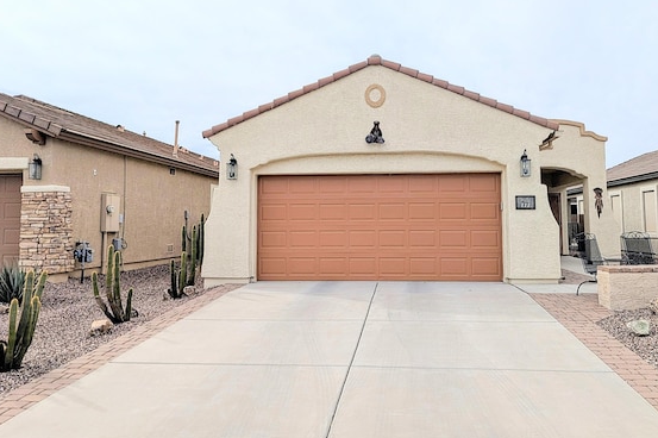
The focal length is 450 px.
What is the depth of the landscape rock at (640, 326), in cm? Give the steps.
Edges: (627, 327), (650, 327)
Physical size ≈ 30.9 cm
Size in pixels = 650 - 627 = 23 px
Distance from the camera = focal length × physical size / size in pixels = 450 × 30.9 / 23 = 604.6 cm
